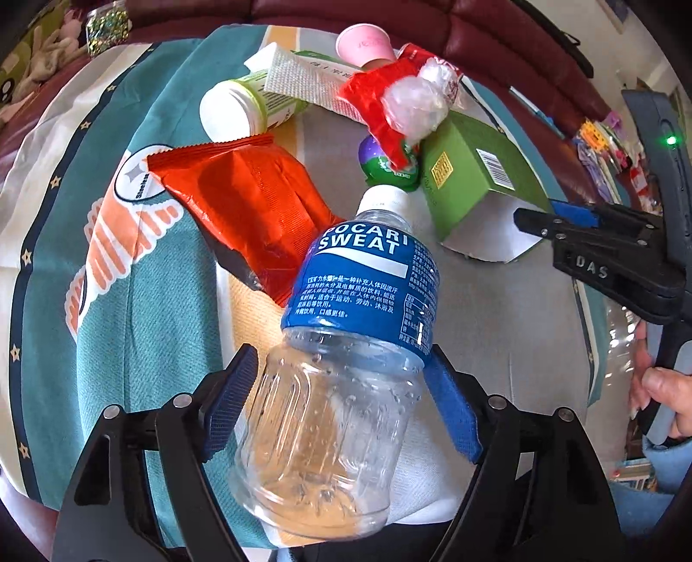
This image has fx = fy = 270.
Q1. Would pixel (300, 330) be more than 0.2 m from the camera in this shot?
A: No
B: Yes
A1. A

Q2. Out of the snack packet located at (242, 207) and pixel (383, 362), which one is the farther away?
A: pixel (383, 362)
B: the snack packet located at (242, 207)
A2. B

Q3. Compute the depth of the bottle located at (346, 346) in camera coordinates.
A: 0.092 m
B: 0.151 m
A3. A

Q4. does pixel (279, 406) sit closer to the lens than the box located at (471, 190) does
A: Yes
B: No
A4. A

Q5. Give the depth of pixel (381, 276) relative to the camera.
A: 0.061 m
B: 0.093 m
A5. B

